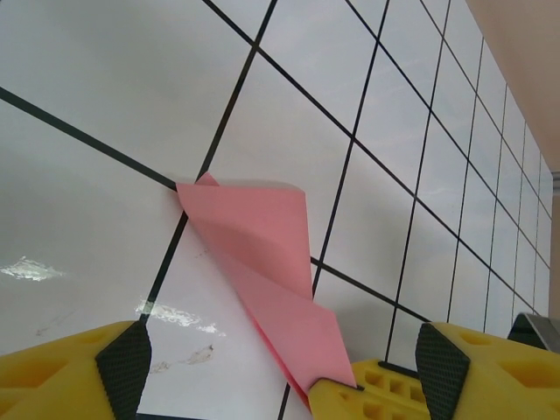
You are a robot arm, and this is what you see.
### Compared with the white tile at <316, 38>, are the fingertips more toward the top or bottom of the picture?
bottom

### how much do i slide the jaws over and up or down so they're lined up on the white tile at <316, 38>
right: 2.4 centimetres, then up: 7.4 centimetres

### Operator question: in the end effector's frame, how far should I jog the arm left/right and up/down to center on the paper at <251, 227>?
left: 1.7 centimetres, then down: 2.1 centimetres

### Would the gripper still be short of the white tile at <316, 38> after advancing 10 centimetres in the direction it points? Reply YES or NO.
YES

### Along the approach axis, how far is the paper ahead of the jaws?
9.8 centimetres

